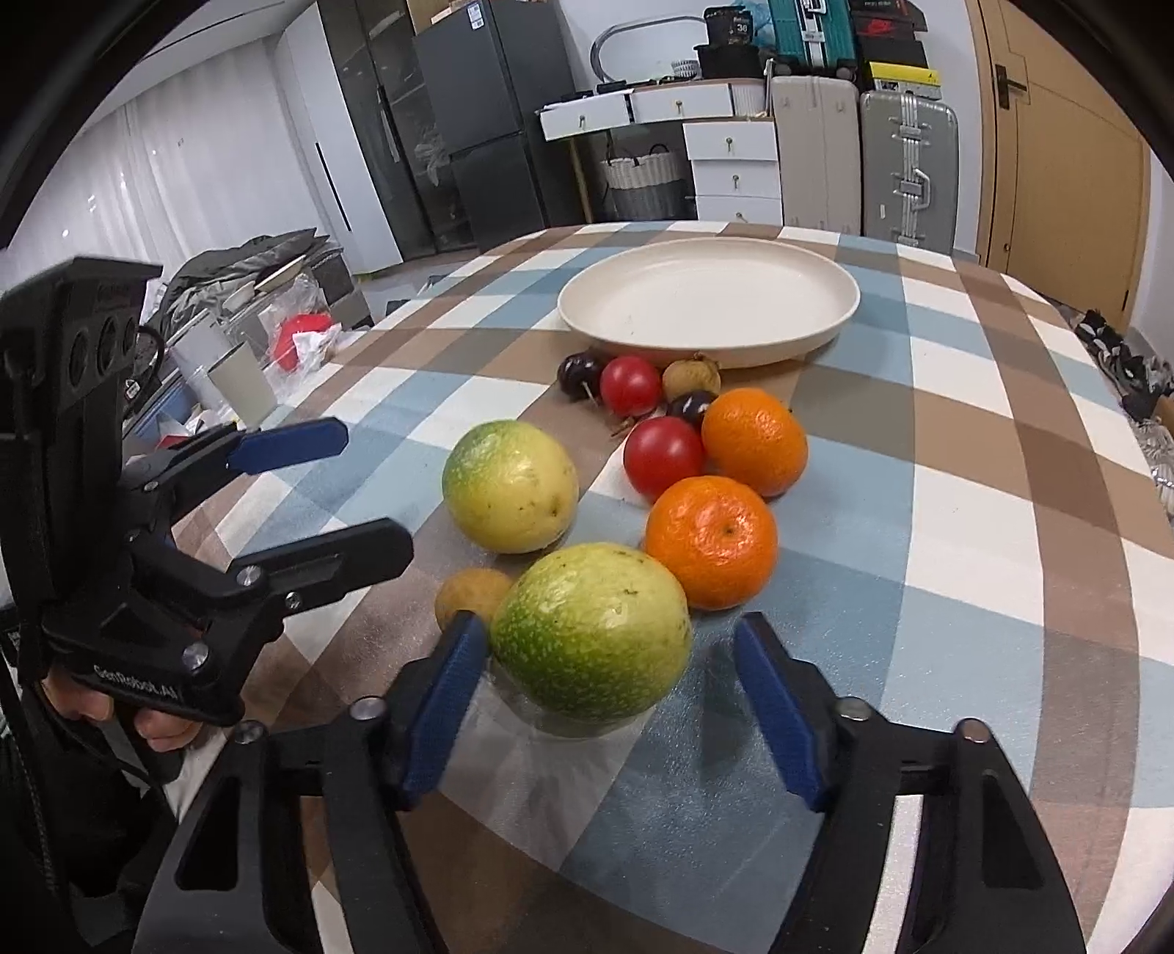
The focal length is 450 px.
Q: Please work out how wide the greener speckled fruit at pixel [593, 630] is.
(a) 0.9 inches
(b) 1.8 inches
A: b
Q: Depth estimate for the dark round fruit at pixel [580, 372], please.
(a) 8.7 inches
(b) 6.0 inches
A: a
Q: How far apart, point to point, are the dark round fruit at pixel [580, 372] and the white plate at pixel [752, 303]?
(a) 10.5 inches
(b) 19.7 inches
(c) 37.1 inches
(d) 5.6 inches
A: d
